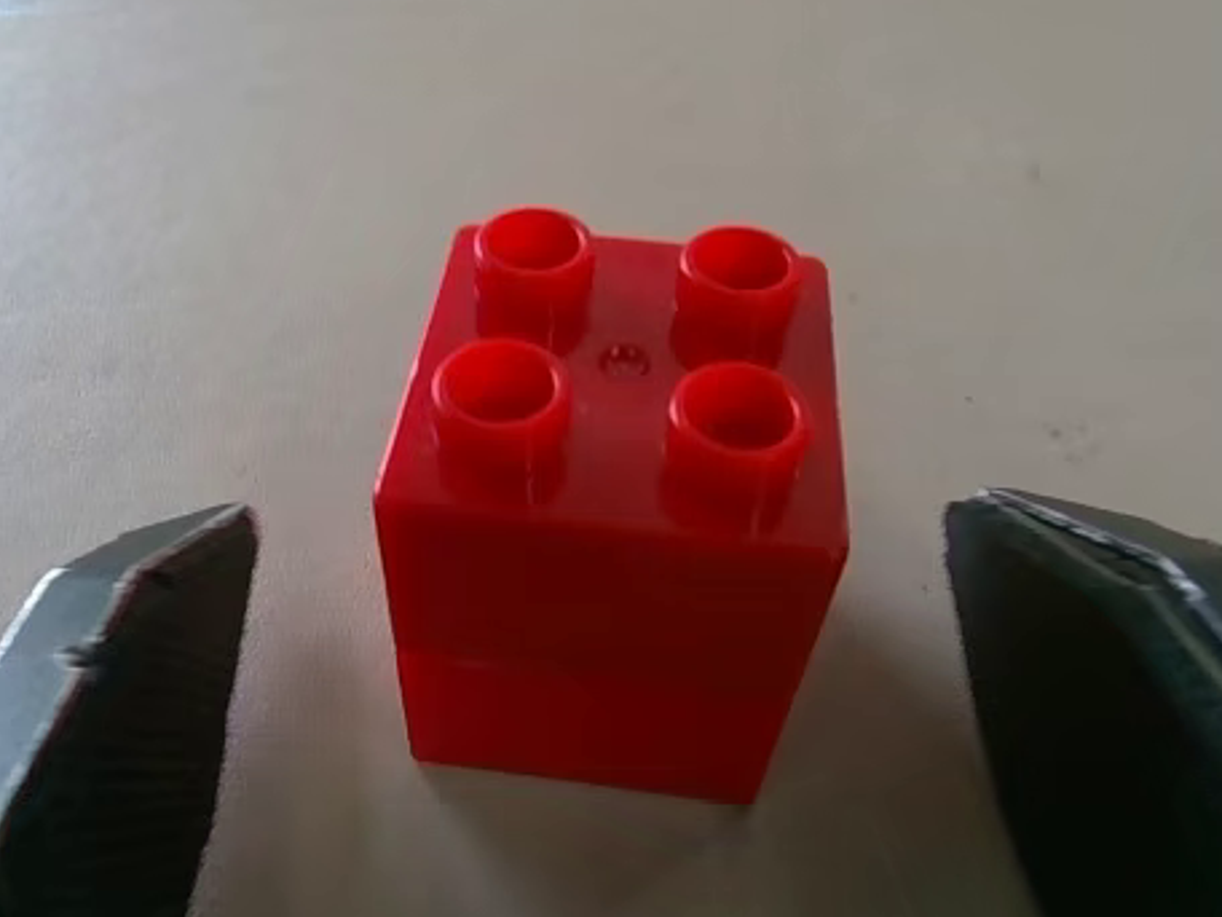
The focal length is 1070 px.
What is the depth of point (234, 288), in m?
0.138
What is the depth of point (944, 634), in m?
0.101
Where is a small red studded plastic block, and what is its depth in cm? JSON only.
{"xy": [612, 502], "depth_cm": 7.1}
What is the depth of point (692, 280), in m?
0.081
